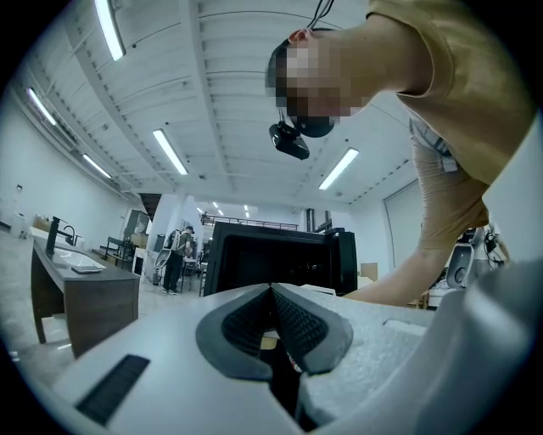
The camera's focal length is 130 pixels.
Does the surface at 173,244 sit beyond the 3.2 ft mark from the camera? Answer in JSON.

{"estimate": true}

Is the surface at 215,238 more remote from the camera than the surface at 348,226? Answer in JSON.

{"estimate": false}

How far from the camera would you say the surface at 380,221 is in feet? Answer in JSON.

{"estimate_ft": 9.0}

please estimate depth for the surface at 205,166
In feet, please. Answer in JSON.

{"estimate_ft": 9.0}

does the camera sit more than 30 ft from the surface at 173,192
Answer in JSON.

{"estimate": false}

Could you estimate how far the surface at 318,194 is from the camera in feet? Answer in JSON.

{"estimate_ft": 12.0}

Estimate the distance that separates the surface at 215,238 and the surface at 380,221. In feet, please. Answer in JSON.

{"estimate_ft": 12.8}

